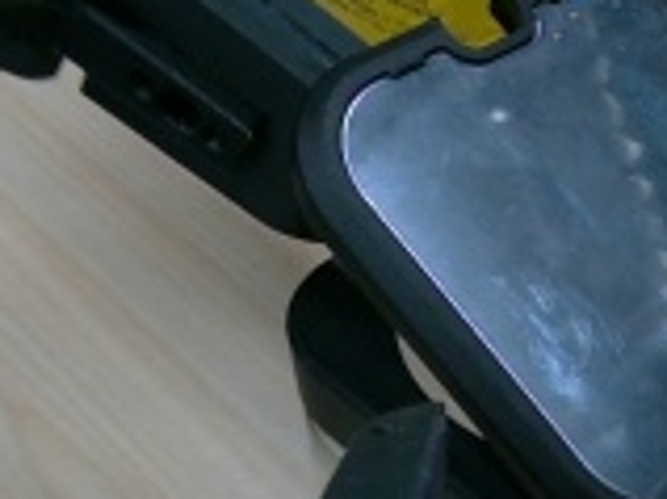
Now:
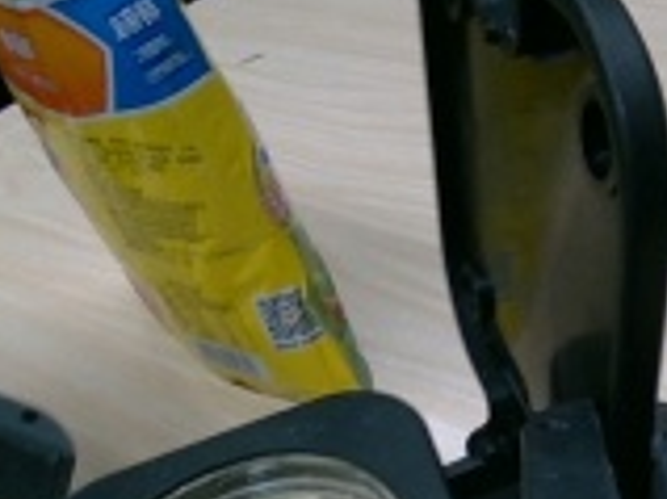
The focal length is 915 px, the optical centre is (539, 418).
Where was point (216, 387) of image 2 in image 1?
hidden
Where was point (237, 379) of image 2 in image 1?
hidden
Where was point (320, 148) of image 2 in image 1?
out of view
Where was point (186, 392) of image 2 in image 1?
hidden
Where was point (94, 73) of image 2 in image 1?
out of view
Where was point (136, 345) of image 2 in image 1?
hidden
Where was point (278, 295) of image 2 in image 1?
hidden
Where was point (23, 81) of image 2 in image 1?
out of view
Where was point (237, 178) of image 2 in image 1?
out of view
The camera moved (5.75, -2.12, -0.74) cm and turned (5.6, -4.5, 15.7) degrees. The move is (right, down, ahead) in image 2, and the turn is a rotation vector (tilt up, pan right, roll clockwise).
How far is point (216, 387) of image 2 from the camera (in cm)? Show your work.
Match in image 1: hidden, so can't triangulate
Depth by eye ~ 30.6 cm
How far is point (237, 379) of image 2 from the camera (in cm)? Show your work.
Match in image 1: hidden, so can't triangulate
Depth by eye ~ 29.5 cm
